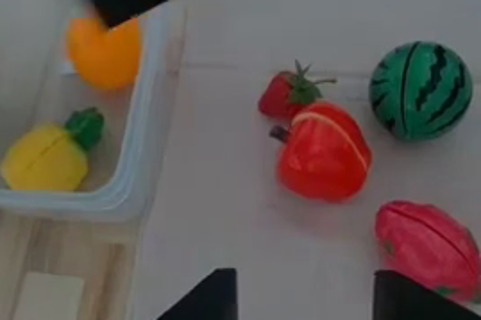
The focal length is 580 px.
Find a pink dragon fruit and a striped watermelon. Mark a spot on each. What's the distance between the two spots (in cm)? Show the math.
Pink dragon fruit: at (435, 247), depth ≈ 32.6 cm
Striped watermelon: at (421, 88), depth ≈ 34.4 cm
Offset in the image plane ≈ 9.3 cm
Depth offset = 34.4 − 32.6 = 1.8 cm
Distance = √(offset in the image plane² + depth offset²) = √(9.3² + 1.8²) = 9.5 cm
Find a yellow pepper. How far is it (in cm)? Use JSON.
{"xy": [47, 158], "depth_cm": 36.5}
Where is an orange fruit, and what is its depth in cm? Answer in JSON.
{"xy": [104, 50], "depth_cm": 38.6}
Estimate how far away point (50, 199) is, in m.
0.31
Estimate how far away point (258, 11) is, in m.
0.44
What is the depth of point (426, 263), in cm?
32.7
